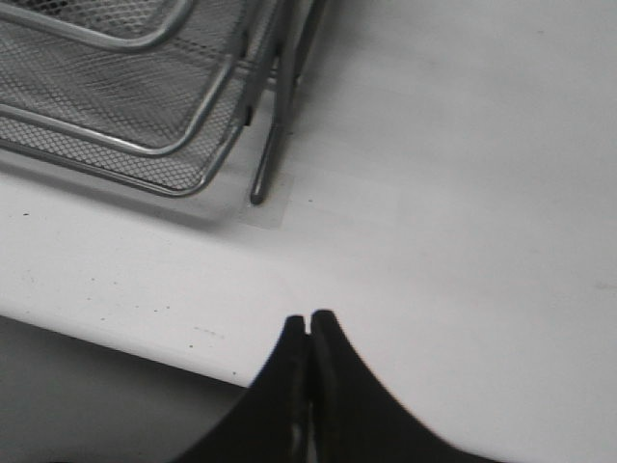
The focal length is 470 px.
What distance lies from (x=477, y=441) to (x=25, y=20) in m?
0.312

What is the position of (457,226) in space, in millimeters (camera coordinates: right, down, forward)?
(104, 4, 327)

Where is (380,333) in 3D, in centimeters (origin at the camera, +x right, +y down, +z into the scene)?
(4.8, 7.2, 30.3)

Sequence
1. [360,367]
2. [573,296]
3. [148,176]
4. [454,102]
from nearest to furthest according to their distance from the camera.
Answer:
[360,367], [148,176], [573,296], [454,102]

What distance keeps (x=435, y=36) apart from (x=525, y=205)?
0.149 metres

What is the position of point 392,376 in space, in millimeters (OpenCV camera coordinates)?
(54, 97, 296)

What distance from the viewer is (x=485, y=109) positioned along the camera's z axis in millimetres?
357

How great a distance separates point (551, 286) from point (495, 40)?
0.638ft

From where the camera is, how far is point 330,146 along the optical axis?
341 mm

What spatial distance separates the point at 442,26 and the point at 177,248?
0.869ft

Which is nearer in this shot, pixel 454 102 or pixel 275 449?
pixel 275 449

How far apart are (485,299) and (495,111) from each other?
0.467ft

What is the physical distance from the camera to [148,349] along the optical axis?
295mm

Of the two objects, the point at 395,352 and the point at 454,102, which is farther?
the point at 454,102

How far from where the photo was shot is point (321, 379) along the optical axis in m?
0.083

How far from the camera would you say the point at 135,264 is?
0.308 m

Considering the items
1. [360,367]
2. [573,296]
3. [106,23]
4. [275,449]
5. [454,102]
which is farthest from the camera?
[454,102]

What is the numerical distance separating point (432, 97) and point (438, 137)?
3.3 cm

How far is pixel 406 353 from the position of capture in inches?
11.82

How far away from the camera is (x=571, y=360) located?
30.4 cm

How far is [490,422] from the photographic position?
11.45 inches

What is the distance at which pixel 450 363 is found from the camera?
0.983 feet

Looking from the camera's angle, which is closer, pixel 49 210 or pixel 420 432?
pixel 420 432
